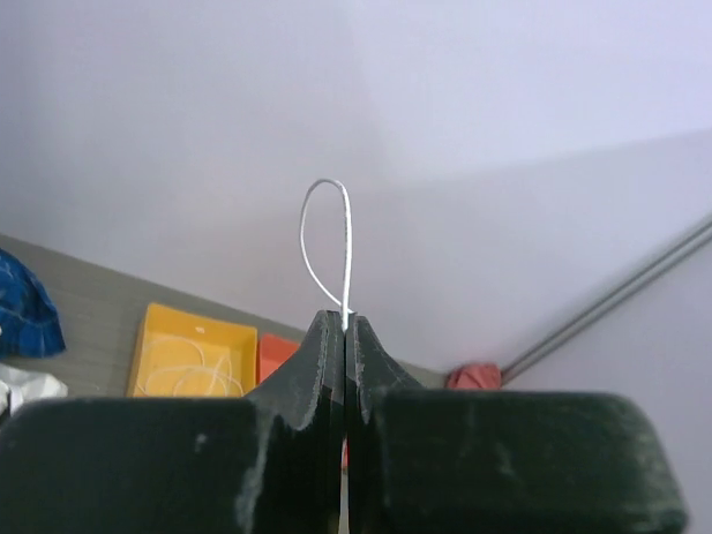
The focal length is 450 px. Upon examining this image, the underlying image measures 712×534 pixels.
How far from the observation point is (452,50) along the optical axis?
58.9 cm

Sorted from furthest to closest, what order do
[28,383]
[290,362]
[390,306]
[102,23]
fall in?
[390,306] > [28,383] > [102,23] > [290,362]

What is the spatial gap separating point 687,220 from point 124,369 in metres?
1.008

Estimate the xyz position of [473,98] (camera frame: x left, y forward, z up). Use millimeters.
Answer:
(-166, 638, 237)

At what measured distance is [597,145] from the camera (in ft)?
2.330

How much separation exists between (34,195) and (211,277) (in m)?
0.296

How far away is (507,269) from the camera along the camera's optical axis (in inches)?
34.82

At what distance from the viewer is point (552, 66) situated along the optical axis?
2.025 feet

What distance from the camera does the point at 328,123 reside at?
25.25 inches

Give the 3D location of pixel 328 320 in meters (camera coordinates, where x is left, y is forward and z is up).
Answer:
(0.008, 0.131, -0.015)

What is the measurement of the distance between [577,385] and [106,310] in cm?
92.1

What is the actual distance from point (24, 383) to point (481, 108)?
710 millimetres

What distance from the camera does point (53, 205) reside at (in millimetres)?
686

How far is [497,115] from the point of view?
66.0 cm

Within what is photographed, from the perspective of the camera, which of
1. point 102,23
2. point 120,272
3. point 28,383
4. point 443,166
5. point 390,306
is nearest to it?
point 102,23

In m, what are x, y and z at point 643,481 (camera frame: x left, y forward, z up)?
(-0.019, 0.030, -0.014)

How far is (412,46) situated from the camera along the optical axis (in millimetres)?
581

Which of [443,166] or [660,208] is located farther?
[660,208]

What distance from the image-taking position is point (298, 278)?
847 mm

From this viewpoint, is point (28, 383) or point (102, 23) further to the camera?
point (28, 383)

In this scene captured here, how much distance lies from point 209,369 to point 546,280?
669 mm

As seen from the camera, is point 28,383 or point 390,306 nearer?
point 28,383

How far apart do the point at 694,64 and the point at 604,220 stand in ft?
0.901
